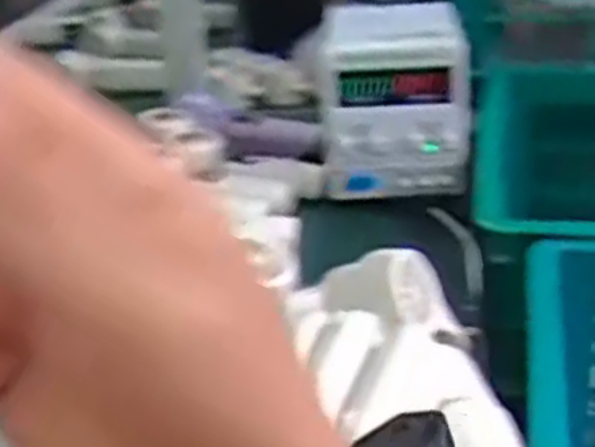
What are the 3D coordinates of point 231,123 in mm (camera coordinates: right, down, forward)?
(-68, -103, 974)

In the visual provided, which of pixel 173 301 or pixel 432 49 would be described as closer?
pixel 173 301

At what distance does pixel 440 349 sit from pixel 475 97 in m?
0.565

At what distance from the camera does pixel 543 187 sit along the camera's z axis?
3.613 ft

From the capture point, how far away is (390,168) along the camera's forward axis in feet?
2.781

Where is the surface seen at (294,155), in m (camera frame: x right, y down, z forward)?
(-0.002, -0.066, 0.917)

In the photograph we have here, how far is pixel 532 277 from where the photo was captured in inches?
26.52

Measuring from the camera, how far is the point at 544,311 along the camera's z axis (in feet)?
2.274

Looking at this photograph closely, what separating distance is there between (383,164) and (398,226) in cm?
7.2

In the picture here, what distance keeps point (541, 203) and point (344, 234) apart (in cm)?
33.7

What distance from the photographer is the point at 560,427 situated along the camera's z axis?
74.9 cm

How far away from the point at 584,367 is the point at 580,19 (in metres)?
0.528

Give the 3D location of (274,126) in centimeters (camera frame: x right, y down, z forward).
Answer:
(-2.3, -9.9, 95.9)

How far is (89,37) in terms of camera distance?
151.2 centimetres

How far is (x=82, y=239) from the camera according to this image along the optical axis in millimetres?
164

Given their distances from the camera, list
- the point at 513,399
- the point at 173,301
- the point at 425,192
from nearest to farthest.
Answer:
the point at 173,301
the point at 513,399
the point at 425,192

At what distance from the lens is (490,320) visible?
71.2 cm

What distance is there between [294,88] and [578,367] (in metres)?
0.598

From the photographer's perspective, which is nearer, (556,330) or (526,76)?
(556,330)

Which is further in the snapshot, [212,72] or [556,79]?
[212,72]

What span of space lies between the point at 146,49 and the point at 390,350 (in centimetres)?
101.0

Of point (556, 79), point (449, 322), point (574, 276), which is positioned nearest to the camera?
point (449, 322)

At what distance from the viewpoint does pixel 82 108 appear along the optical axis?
18.5 cm
